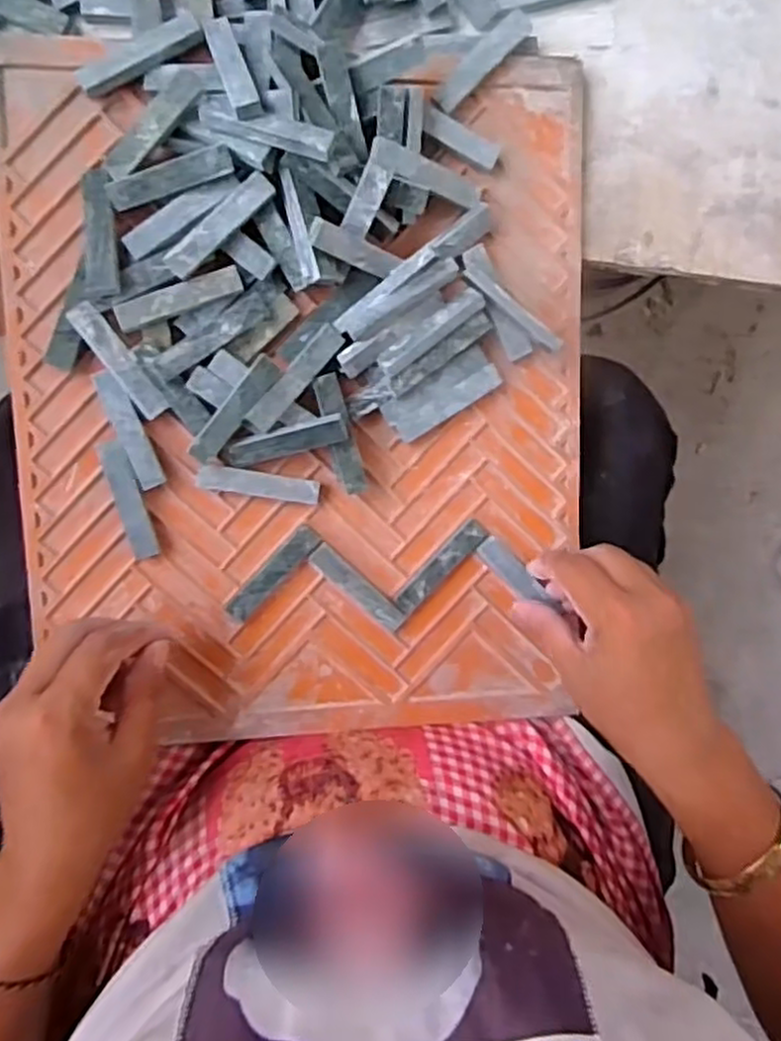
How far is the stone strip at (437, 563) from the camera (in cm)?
40.0
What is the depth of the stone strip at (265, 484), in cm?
38.8
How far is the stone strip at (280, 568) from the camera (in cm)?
38.4
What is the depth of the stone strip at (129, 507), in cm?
37.9
